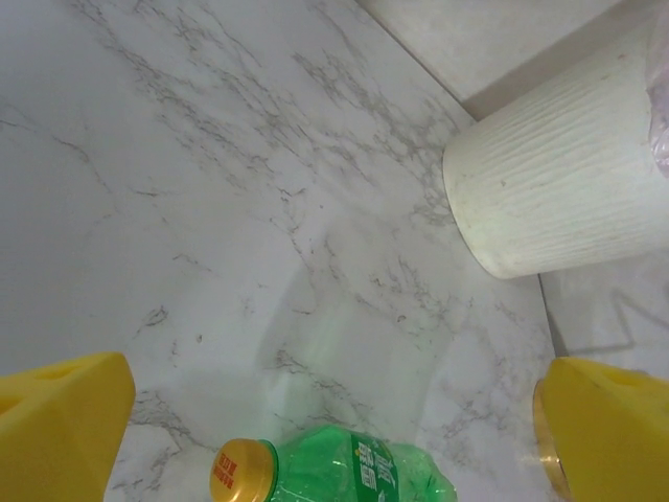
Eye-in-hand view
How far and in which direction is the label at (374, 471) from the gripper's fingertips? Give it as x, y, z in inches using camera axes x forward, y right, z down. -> [4.8, 0.8, 3.5]
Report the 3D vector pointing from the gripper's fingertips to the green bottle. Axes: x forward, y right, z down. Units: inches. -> [4.5, -0.1, 3.2]
